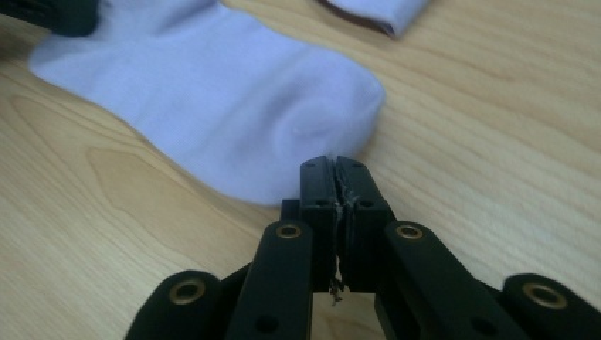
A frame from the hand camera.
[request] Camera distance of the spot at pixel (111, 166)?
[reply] 13.7 cm
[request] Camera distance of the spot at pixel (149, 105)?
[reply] 14.4 cm
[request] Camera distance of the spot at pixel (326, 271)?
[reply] 7.9 cm
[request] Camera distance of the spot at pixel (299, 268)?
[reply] 6.0 cm
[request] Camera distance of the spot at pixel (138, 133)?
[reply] 14.2 cm
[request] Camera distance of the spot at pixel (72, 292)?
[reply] 11.7 cm
